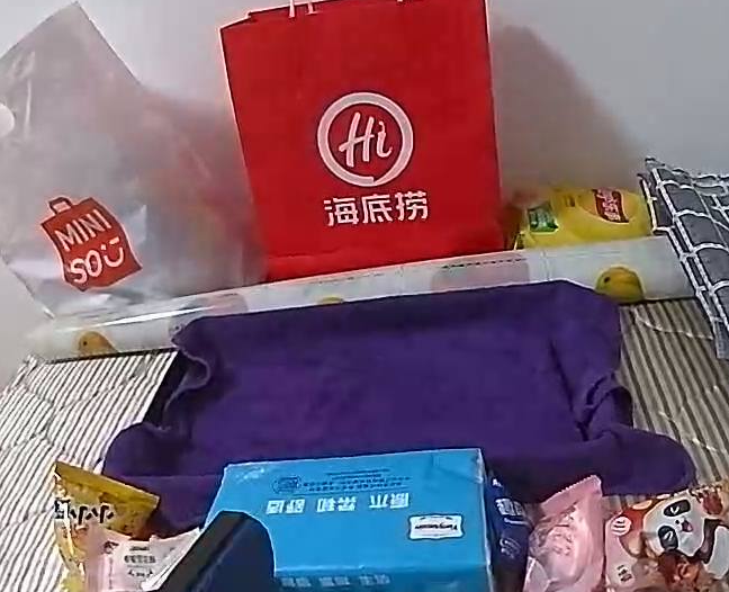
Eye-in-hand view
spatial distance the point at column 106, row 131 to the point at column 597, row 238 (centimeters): 46
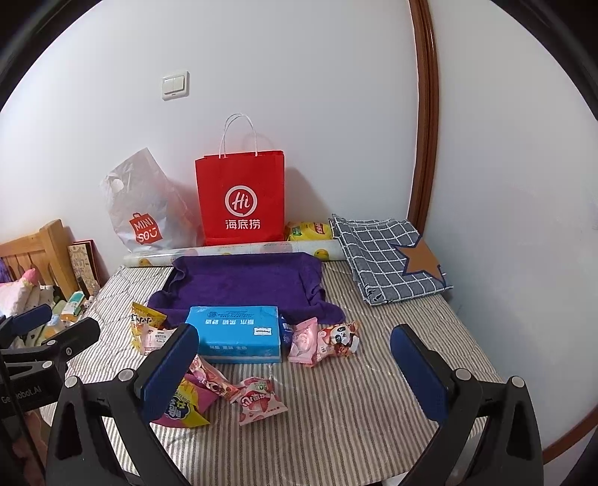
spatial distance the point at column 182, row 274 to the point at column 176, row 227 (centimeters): 15
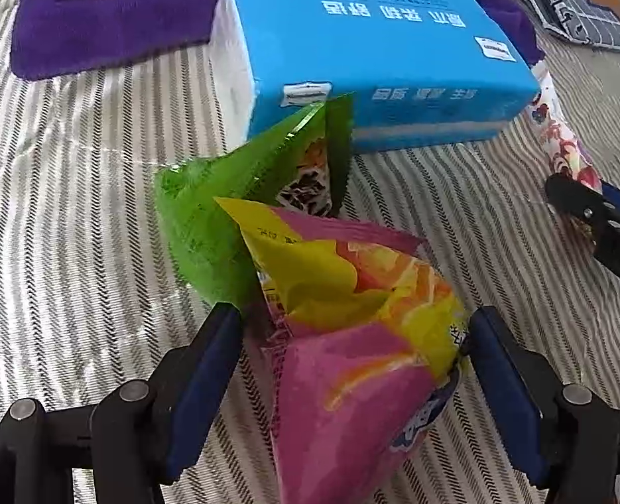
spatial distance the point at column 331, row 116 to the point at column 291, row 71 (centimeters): 3
